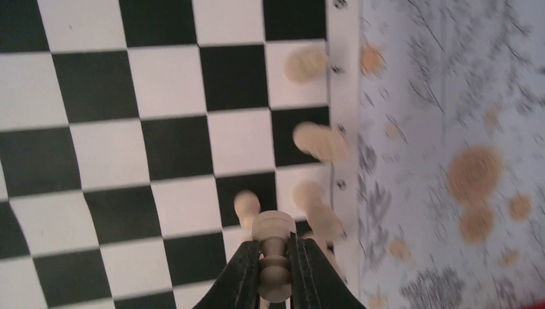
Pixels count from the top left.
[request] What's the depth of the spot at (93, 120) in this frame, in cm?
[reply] Looks like 15.0cm.
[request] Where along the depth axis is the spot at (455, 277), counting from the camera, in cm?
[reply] Looks like 22.1cm.
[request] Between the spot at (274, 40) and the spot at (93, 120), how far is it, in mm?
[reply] Straight line: 110mm.
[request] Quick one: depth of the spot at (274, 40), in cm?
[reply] That's 15.7cm.
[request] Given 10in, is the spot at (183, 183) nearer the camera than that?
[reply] Yes
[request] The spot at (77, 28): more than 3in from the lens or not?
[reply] Yes
